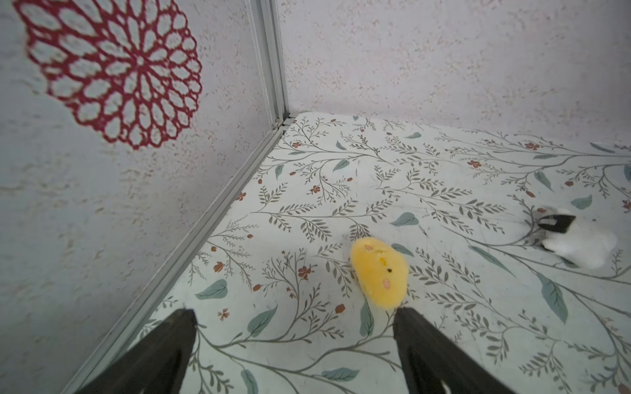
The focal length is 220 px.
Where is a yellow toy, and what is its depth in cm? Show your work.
Location: (380, 264)
Edge pixels: (358, 280), (406, 262)
Apparent size = √((406 − 358)² + (280 − 262)²) = 51 px
Real size ≈ 4.7 cm
Distance = focal length × real size ÷ apparent size = 220 × 4.7 ÷ 51 = 20.3 cm
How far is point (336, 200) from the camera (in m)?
0.29
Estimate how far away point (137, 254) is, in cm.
27.3
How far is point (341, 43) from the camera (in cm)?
38.5
